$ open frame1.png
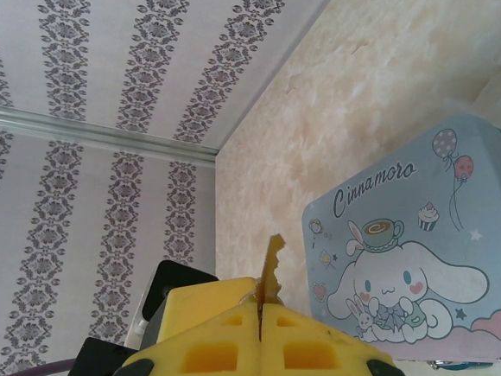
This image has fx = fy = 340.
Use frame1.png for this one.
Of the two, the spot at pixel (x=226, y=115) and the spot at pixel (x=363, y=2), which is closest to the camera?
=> The spot at pixel (x=363, y=2).
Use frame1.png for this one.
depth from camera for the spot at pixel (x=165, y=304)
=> Approximately 12.9 centimetres.
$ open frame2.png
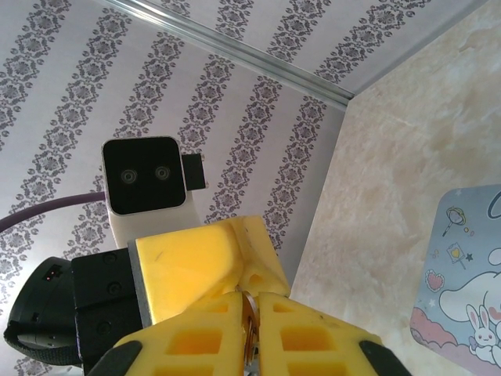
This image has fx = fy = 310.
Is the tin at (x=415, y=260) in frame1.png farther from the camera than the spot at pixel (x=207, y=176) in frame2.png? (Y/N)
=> N.
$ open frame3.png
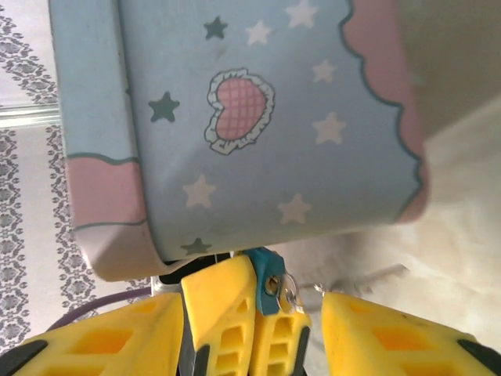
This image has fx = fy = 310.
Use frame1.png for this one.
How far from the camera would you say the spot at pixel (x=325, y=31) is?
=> Approximately 46.9 centimetres.
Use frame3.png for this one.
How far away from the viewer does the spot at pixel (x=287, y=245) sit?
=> Approximately 29.9 centimetres.
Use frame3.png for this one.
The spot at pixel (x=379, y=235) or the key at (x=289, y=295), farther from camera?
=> The spot at pixel (x=379, y=235).
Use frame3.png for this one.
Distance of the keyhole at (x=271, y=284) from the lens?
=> Approximately 12.6 centimetres.
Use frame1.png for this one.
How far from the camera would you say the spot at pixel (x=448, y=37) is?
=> Approximately 28.6 centimetres.
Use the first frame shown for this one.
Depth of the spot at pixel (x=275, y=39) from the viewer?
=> Approximately 58.2 centimetres.
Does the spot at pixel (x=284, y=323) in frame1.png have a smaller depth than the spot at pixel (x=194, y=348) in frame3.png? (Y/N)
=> Y.
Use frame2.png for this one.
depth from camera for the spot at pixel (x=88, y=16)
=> Approximately 72.4 centimetres.
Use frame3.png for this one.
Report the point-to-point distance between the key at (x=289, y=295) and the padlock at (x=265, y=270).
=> Approximately 1.7 centimetres.
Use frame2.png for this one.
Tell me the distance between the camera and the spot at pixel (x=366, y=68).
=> Approximately 69.8 centimetres.
